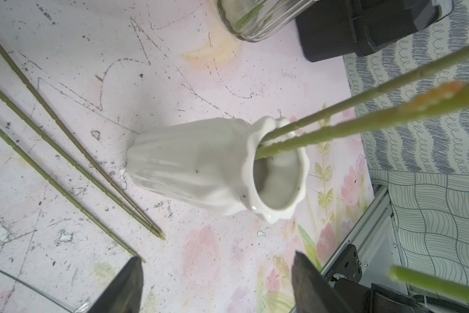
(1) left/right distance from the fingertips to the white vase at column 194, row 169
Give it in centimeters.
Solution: 1.4cm to the left
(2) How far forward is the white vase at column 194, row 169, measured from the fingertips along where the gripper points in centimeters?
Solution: Approx. 5.9cm
